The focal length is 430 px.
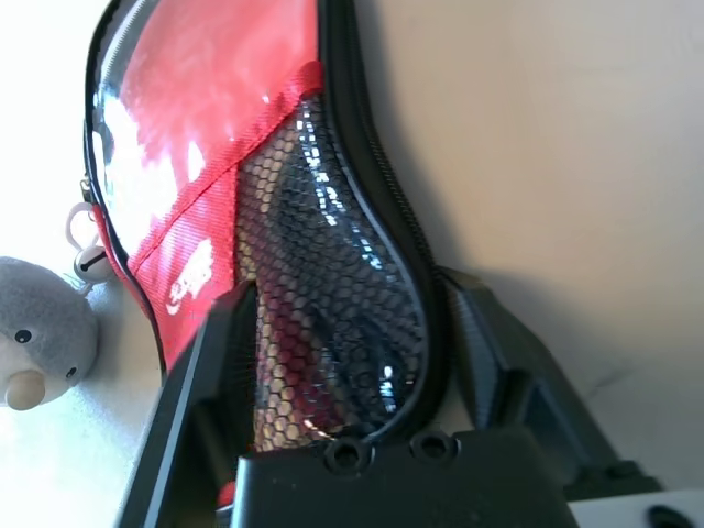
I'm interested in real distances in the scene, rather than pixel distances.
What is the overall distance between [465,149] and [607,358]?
74 millimetres

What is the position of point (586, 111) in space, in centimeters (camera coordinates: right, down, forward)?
(6.8, -4.3, 12.1)

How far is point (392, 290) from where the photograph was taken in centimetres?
11.7

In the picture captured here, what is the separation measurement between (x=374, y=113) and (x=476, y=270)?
73 millimetres

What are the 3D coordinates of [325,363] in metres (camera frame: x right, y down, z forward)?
(-0.006, 0.029, 0.125)

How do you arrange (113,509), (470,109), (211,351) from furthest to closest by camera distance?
1. (113,509)
2. (470,109)
3. (211,351)

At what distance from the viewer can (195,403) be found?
8.1 centimetres

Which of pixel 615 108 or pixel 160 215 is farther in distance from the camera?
pixel 160 215

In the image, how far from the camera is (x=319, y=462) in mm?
64

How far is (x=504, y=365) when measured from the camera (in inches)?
3.35

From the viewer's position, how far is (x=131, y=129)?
0.192 metres

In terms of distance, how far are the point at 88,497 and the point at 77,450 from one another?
1.07 inches

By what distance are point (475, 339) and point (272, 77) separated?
4.30 inches

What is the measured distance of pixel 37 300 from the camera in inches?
8.30

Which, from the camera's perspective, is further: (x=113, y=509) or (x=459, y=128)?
(x=113, y=509)

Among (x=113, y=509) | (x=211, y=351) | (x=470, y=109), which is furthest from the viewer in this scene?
(x=113, y=509)

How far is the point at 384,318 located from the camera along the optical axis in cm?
11.8

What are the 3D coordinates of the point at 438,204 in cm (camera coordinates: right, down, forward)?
(3.0, -2.0, 14.3)

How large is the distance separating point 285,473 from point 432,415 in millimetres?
66

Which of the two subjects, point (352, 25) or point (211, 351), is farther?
point (352, 25)

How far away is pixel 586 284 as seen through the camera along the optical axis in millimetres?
116

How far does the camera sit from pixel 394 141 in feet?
0.515

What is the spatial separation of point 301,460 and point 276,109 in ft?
0.372
